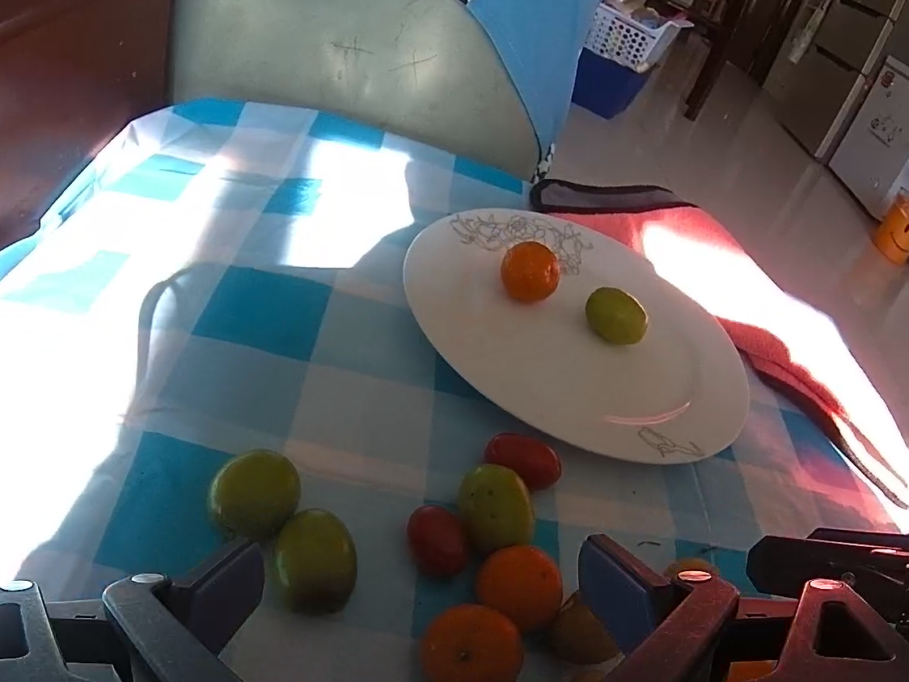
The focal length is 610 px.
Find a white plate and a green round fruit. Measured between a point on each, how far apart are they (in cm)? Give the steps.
White plate: at (666, 399), depth ≈ 30.0 cm
Green round fruit: at (258, 486), depth ≈ 19.0 cm
Gap in the image plane ≈ 18.3 cm
Depth gap = 30.0 − 19.0 = 11.0 cm
Distance = √(gap in the image plane² + depth gap²) = √(18.3² + 11.0²) = 21.4 cm
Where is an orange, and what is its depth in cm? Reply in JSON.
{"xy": [469, 647], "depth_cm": 17.1}
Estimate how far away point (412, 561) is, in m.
0.214
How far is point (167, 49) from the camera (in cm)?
39.6
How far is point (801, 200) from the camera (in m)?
1.879
